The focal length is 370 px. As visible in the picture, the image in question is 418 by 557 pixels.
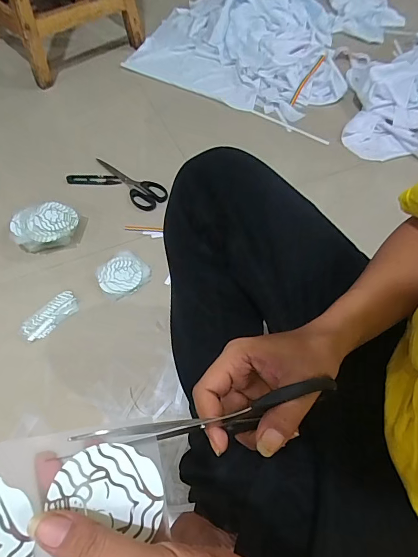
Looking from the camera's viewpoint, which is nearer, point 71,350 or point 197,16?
point 71,350

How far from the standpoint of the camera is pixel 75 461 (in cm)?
19.9

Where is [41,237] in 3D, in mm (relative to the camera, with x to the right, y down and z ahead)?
(-308, -66, 698)

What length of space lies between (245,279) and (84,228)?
454 millimetres

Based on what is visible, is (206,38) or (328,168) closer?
(328,168)

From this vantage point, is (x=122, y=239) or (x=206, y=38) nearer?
(x=122, y=239)

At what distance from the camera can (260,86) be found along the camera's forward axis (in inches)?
40.38

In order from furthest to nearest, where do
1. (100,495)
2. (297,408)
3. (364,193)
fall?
(364,193), (297,408), (100,495)

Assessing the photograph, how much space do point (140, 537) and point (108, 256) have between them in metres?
0.59

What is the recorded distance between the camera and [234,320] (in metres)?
0.43

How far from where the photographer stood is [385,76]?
3.188 feet

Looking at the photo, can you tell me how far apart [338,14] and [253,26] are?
31.9 cm

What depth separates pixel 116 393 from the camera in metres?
0.57

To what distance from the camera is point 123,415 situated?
550 mm

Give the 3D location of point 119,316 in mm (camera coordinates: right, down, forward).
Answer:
(-161, 75, 655)

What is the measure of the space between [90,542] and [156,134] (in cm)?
93.4

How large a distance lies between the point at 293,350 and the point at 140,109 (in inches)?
33.86

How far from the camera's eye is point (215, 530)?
1.316 ft

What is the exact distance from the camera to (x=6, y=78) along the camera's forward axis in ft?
3.67

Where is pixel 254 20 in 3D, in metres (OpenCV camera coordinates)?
(0.121, -0.669, 1.116)

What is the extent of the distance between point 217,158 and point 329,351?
0.27 m

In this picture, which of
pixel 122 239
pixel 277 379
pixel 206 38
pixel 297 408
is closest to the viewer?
pixel 297 408

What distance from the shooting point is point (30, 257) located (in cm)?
71.6
